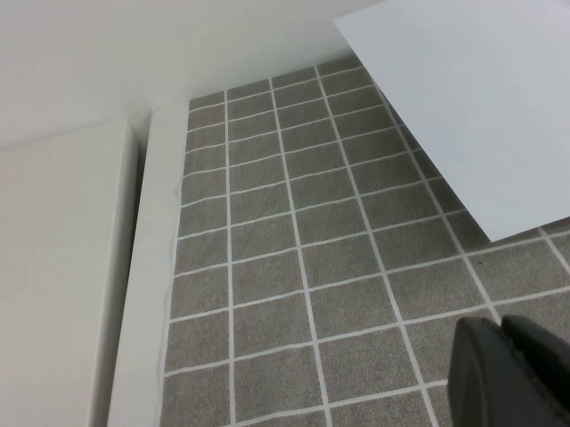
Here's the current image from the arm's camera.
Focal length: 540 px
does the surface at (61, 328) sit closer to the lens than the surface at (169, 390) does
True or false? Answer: false
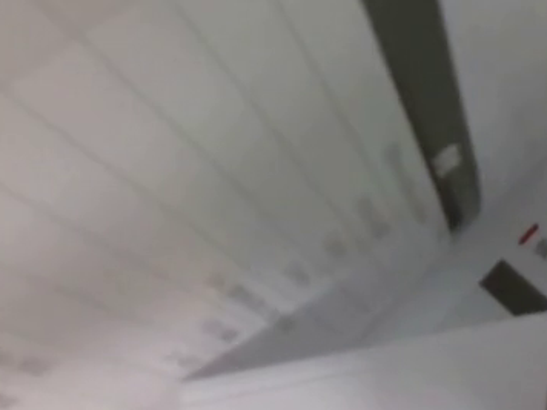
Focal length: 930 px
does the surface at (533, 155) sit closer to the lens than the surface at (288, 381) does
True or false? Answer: false
